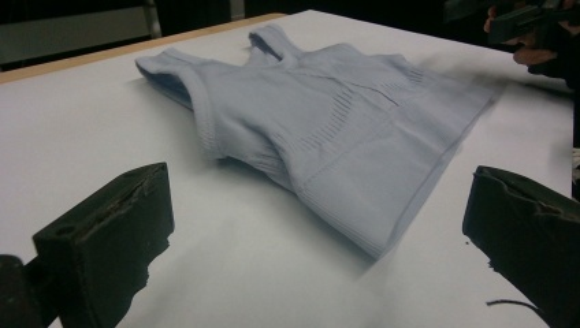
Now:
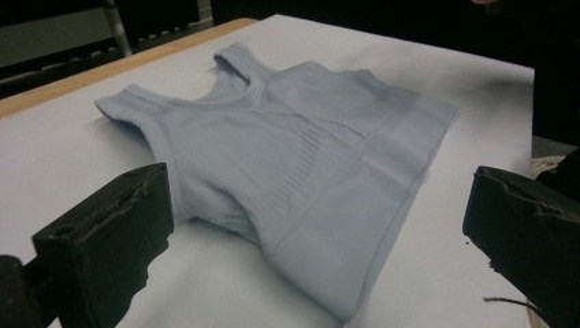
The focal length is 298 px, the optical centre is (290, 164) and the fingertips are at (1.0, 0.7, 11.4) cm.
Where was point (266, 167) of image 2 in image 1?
[298, 118]
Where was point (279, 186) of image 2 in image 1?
[311, 135]
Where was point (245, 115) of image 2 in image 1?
[280, 74]
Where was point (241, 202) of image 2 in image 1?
[274, 140]
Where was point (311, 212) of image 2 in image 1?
[342, 159]
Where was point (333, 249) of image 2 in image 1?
[363, 194]
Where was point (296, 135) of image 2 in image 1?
[328, 97]
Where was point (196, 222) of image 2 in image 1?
[226, 163]
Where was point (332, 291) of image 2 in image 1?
[362, 228]
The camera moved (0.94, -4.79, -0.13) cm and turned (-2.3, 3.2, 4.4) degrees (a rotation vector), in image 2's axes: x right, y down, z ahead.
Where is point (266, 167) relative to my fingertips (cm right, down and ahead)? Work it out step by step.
In image 1: (298, 118)
Lens distortion: small
With the camera's turn undone = (298, 118) rotated by (2.3, -3.2, -4.4) degrees = (277, 106)
Parallax in y = 106 - 167 = -61 px
Pixels from centre = 106 - 164 = -58 px
Depth = (focal length × move down - pixels from centre × move ahead) / parallax = (298 × (-4.79) - (-58) × (-0.13)) / (-61) = (-1427.42 - 7.54) / (-61) = -1434.96 / (-61) = 23.5 cm
Right of the camera = (x - centre x) × depth / focal length = (266 - 290) × 23.5 / 298 = -1.9 cm
Down from the camera = (y - centre y) × depth / focal length = (167 - 164) × 23.5 / 298 = 0.2 cm
Offset = (right, down, depth) - fingertips = (-1.9, 0.2, 23.5) - (1.0, 0.7, 11.4) = (-2.9, -0.5, 12.1) cm
Between the fingers? no
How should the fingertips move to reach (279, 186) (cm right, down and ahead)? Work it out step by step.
In image 1: (311, 135)
Lens distortion: small
With the camera's turn undone = (311, 135) rotated by (2.3, -3.2, -4.4) degrees = (292, 122)
Parallax in y = 122 - 186 = -64 px
Pixels from centre = 122 - 164 = -42 px
Depth = (focal length × move down - pixels from centre × move ahead) / parallax = (298 × (-4.79) - (-42) × (-0.13)) / (-64) = (-1427.42 - 5.46) / (-64) = -1432.88 / (-64) = 22.4 cm
Right of the camera = (x - centre x) × depth / focal length = (279 - 290) × 22.4 / 298 = -0.8 cm
Down from the camera = (y - centre y) × depth / focal length = (186 - 164) × 22.4 / 298 = 1.7 cm
Offset = (right, down, depth) - fingertips = (-0.8, 1.7, 22.4) - (1.0, 0.7, 11.4) = (-1.8, 1.0, 11.0) cm
Between the fingers? no
